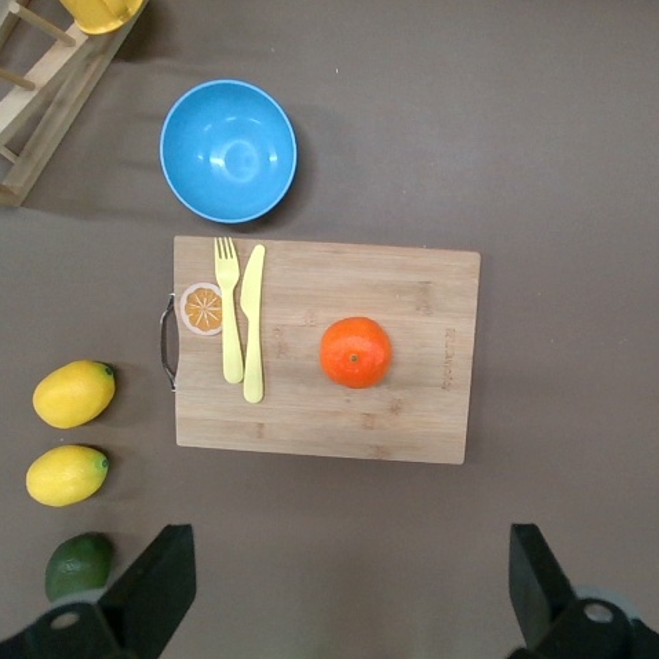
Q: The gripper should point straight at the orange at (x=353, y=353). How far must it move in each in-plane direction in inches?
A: left: 0.9 / up: 0.4
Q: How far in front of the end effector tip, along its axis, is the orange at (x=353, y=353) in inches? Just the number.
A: 14.3
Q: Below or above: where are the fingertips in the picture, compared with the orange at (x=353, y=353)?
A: below
